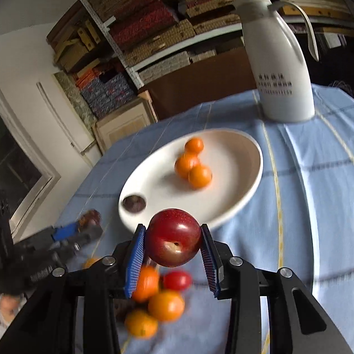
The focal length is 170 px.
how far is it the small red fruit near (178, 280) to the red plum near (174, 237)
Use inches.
~3.8 in
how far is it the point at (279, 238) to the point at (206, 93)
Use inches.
~43.8 in
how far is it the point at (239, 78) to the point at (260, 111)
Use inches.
~29.0 in
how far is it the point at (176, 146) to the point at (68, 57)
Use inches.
~62.2 in
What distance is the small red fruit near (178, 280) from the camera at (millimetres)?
~163 mm
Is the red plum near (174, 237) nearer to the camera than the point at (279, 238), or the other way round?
the red plum near (174, 237)
